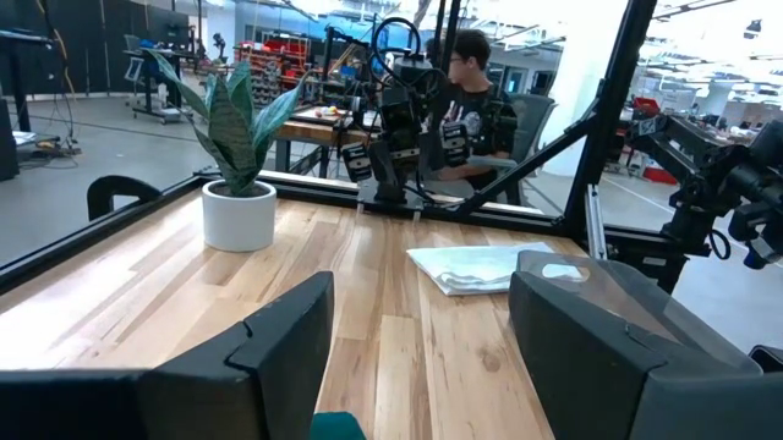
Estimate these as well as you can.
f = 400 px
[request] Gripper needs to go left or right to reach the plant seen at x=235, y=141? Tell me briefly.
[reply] Left, that's it.
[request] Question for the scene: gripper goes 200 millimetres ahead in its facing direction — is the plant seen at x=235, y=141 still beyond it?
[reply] Yes
